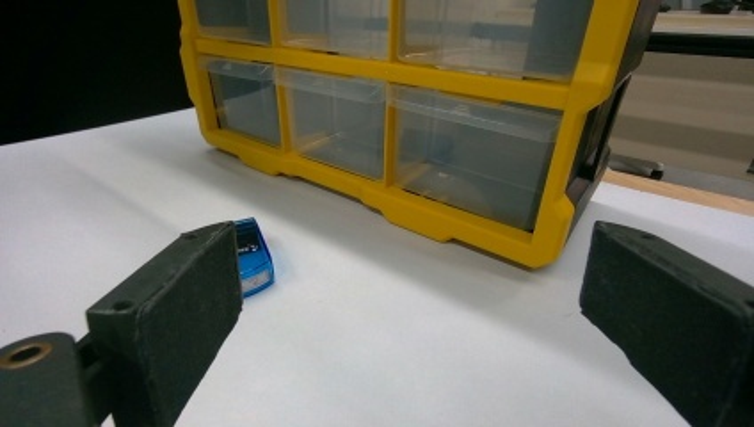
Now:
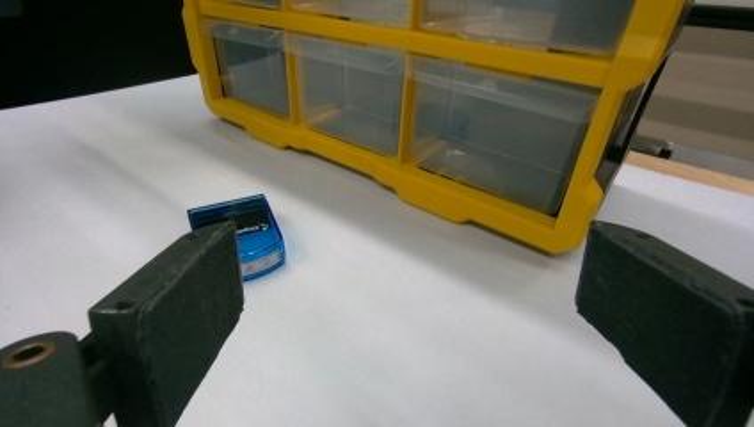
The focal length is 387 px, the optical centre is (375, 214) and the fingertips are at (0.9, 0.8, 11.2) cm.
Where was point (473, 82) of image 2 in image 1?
[448, 108]
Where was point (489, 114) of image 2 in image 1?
[471, 138]
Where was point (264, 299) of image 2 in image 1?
[252, 318]
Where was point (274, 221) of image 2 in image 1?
[264, 243]
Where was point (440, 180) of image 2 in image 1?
[423, 201]
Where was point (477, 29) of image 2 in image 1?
[454, 60]
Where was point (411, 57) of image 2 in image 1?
[391, 87]
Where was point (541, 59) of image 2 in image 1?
[509, 86]
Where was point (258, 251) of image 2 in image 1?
[248, 271]
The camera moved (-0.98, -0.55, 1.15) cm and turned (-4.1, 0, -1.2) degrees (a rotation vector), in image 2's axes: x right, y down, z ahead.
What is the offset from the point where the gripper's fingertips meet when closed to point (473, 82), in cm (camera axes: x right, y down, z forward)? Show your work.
Match in image 1: (448, 108)
Lens distortion: small
With the camera's turn undone = (448, 108) rotated by (4.1, 0, 1.2) degrees = (452, 79)
Disparity in x = 452 - 473 = -21 px
Pixels from centre = 452 - 375 = 77 px
Depth = (focal length * move right - pixels from centre * move ahead) / disparity = (387 * (-0.98) - 77 * 1.15) / (-21) = (-379.26 - 88.55) / (-21) = -467.81 / (-21) = 22.3 cm
Right of the camera = (x - centre x) * depth / focal length = (473 - 375) * 22.3 / 387 = 5.6 cm
Down from the camera = (y - centre y) * depth / focal length = (82 - 214) * 22.3 / 387 = -7.6 cm
Offset = (right, down, depth) - fingertips = (5.6, -7.6, 22.3) - (0.9, 0.8, 11.2) = (4.7, -8.4, 11.1) cm
Between the fingers? no
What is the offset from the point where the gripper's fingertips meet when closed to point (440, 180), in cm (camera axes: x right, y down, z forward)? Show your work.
Match in image 1: (423, 201)
Lens distortion: small
With the camera's turn undone = (423, 201) rotated by (4.1, 0, 1.2) degrees = (424, 174)
Disparity in x = 424 - 440 = -16 px
Pixels from centre = 424 - 375 = 49 px
Depth = (focal length * move right - pixels from centre * move ahead) / disparity = (387 * (-0.98) - 49 * 1.15) / (-16) = (-379.26 - 56.35) / (-16) = -435.61 / (-16) = 27.2 cm
Right of the camera = (x - centre x) * depth / focal length = (440 - 375) * 27.2 / 387 = 4.6 cm
Down from the camera = (y - centre y) * depth / focal length = (180 - 214) * 27.2 / 387 = -2.4 cm
Offset = (right, down, depth) - fingertips = (4.6, -2.4, 27.2) - (0.9, 0.8, 11.2) = (3.7, -3.2, 16.0) cm
Between the fingers? no
